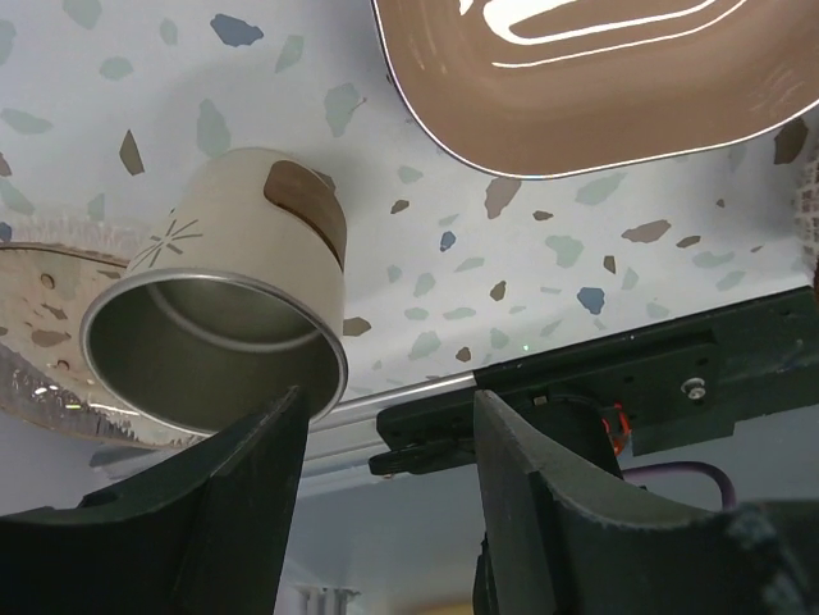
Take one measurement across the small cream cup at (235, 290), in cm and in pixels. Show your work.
Real size ≈ 6.8 cm
Edge pixels: (102, 293), (343, 289)
Apparent size = √((343 - 102)² + (293 - 289)²) = 241 px
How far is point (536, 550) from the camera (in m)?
0.072
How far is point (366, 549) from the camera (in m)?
0.457
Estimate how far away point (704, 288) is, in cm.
25.2
